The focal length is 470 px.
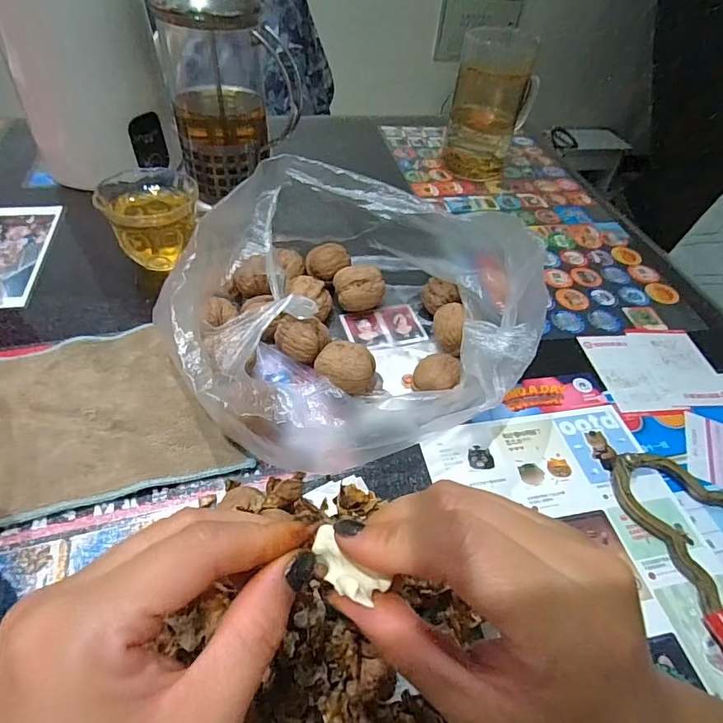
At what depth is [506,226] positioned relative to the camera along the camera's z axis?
1.024 feet

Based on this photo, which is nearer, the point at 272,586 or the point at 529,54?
the point at 272,586

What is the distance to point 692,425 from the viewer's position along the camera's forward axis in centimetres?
34.9

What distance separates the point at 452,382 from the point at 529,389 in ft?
0.27

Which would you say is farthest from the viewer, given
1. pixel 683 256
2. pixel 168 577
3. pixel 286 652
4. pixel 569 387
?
pixel 683 256

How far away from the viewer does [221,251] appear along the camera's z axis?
31.6 centimetres

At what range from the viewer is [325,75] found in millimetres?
1253

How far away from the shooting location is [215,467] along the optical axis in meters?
0.29

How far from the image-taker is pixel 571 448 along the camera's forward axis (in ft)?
1.07

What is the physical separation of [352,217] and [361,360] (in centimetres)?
15.4

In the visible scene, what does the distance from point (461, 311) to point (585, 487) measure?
14.6 cm

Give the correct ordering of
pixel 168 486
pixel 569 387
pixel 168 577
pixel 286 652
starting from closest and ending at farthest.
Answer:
1. pixel 168 577
2. pixel 286 652
3. pixel 168 486
4. pixel 569 387

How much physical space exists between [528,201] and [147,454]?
19.57 inches

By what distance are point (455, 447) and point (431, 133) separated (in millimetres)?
524

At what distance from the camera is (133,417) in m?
0.30

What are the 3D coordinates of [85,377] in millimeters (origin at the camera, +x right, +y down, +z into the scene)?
(-191, 11, 326)

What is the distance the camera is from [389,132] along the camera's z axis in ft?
2.18

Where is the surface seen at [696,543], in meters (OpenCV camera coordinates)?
(0.204, 0.111, 0.286)

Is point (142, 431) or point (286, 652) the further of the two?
point (142, 431)

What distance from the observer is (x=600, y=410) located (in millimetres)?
350

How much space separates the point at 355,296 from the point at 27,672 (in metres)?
0.31

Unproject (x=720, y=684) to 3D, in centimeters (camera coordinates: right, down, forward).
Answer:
(18.0, 16.2, 23.6)

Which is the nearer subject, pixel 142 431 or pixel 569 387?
pixel 142 431
